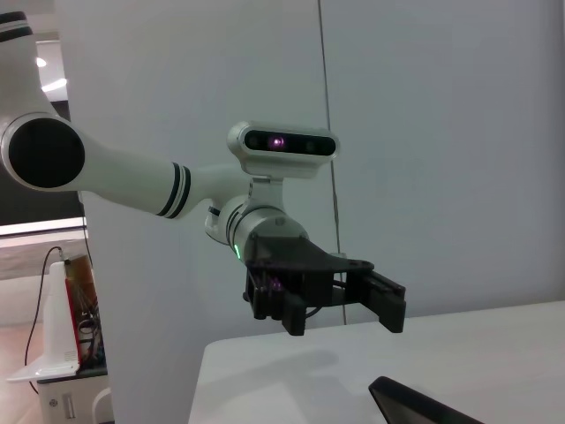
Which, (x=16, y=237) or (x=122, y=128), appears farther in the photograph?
(x=16, y=237)

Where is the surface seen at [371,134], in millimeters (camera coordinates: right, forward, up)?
(128, 824, 122)

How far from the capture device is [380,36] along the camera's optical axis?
0.793 metres

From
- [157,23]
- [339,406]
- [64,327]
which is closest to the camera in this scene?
[339,406]

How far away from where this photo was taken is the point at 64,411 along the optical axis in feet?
6.945

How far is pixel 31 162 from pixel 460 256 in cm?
65.6

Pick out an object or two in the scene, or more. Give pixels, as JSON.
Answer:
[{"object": "case", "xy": [412, 405]}]

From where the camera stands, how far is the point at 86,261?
7.161 feet

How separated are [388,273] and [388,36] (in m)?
0.366

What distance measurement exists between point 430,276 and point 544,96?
1.068 ft

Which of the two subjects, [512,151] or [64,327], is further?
[64,327]

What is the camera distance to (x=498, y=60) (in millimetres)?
806

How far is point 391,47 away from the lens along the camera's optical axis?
796 mm

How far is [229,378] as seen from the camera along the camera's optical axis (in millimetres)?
688

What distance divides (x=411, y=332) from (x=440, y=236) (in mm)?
162

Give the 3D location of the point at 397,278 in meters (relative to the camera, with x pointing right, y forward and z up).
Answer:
(0.178, 0.870, -0.106)

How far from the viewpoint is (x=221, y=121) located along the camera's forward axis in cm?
81.5

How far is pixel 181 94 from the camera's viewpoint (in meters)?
0.804
